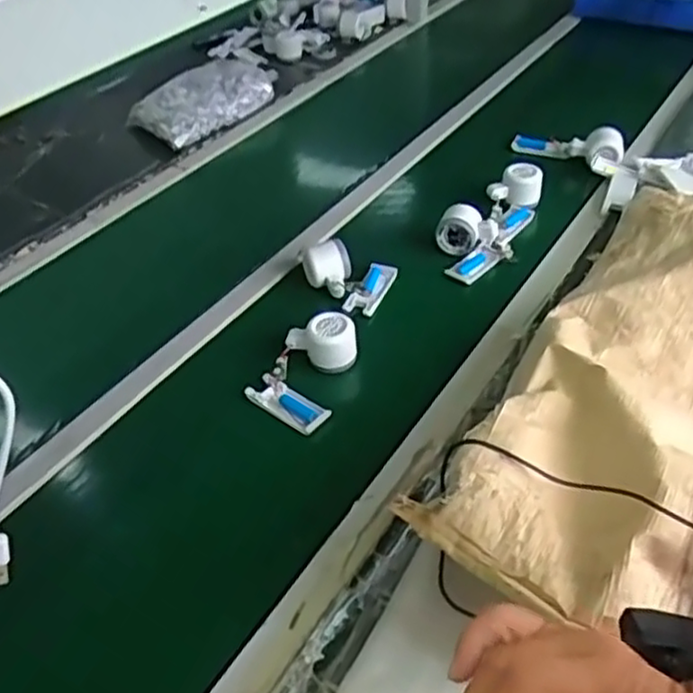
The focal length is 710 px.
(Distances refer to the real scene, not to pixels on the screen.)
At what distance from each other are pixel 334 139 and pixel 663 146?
3.134 ft

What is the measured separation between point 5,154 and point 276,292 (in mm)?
730

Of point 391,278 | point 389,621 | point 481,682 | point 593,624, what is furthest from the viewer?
point 391,278

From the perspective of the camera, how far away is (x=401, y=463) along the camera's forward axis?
0.753 metres

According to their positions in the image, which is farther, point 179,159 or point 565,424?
point 179,159

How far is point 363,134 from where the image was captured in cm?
188.3

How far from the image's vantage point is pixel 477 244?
39.56 inches

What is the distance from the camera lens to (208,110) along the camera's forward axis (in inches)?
53.01

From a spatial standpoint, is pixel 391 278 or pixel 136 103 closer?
pixel 391 278

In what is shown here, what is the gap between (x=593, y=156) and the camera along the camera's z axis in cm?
114.3

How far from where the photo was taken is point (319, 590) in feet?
2.133

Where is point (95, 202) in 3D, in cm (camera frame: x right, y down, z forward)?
(-41.8, -24.0, 119.2)

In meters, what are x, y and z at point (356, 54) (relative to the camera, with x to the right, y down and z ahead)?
(0.023, -0.656, 1.604)

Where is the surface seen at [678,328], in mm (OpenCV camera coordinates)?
(347, -18, 747)

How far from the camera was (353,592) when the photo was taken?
2.107 feet

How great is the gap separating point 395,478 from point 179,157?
2.688 ft

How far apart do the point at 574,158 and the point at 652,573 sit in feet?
2.633

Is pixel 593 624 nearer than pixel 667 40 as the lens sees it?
Yes

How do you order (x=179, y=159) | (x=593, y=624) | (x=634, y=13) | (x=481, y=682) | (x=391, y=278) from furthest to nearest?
(x=634, y=13) → (x=179, y=159) → (x=391, y=278) → (x=593, y=624) → (x=481, y=682)

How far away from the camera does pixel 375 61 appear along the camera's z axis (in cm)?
166.0

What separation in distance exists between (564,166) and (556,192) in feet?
0.174

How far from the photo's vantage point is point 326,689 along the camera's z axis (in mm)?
578

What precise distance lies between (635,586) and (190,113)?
3.725 ft
